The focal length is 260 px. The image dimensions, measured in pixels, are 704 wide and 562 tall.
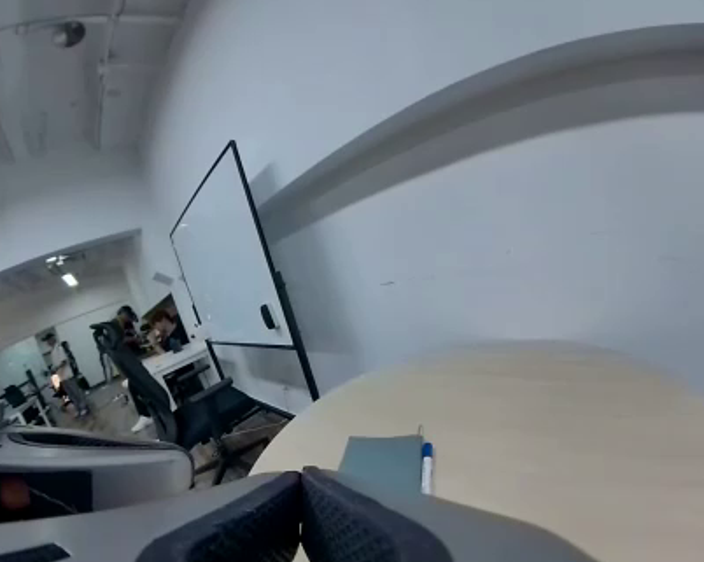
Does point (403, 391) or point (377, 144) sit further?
point (377, 144)

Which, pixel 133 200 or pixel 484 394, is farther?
pixel 133 200

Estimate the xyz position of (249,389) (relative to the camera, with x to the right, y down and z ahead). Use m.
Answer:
(-1.095, 1.161, 2.532)

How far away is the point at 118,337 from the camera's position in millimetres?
1153

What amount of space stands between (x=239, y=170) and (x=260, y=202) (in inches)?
9.63

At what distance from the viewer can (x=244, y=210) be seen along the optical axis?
110.7cm

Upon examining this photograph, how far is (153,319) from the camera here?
307.3cm

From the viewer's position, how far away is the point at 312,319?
4.870 ft

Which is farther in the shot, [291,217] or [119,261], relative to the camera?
[119,261]

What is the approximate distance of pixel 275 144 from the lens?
44.18 inches

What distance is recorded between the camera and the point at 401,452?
0.45m

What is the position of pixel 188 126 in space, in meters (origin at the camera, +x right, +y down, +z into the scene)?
(-1.120, -1.192, 1.635)

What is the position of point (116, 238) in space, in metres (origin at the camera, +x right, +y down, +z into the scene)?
(-2.881, -0.686, 2.566)

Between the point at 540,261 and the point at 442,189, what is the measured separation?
1.231ft

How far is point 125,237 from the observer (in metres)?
2.71

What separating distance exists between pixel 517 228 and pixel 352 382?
2.288 ft

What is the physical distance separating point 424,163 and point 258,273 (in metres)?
0.79

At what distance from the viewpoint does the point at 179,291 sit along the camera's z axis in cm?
287.7

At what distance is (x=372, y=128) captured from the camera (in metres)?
0.83

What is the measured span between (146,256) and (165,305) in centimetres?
76.5

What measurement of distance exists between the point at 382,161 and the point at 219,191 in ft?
2.58

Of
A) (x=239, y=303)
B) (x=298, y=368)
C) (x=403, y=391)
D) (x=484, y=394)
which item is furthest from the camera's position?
(x=298, y=368)

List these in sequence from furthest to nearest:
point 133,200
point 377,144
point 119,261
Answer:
point 119,261
point 133,200
point 377,144
